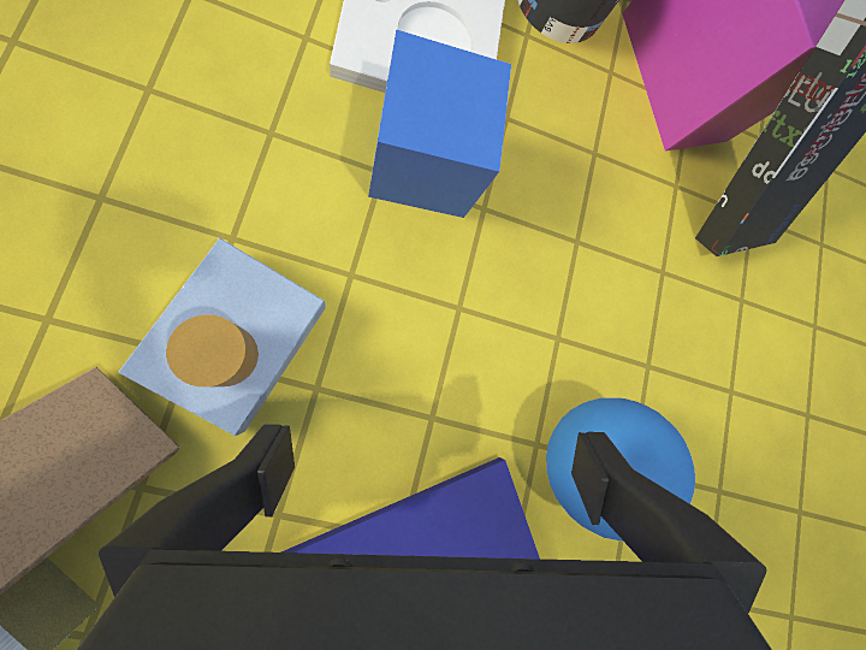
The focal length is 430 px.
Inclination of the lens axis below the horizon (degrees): 75°
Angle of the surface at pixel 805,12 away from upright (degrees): 89°
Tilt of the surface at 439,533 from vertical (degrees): 90°
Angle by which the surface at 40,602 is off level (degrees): 90°
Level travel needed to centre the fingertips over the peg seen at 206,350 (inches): 3 inches
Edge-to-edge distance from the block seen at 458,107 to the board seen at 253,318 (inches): 2 inches
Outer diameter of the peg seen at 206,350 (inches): 1 inch
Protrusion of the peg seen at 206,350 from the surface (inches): 1 inch
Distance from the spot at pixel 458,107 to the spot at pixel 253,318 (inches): 4 inches
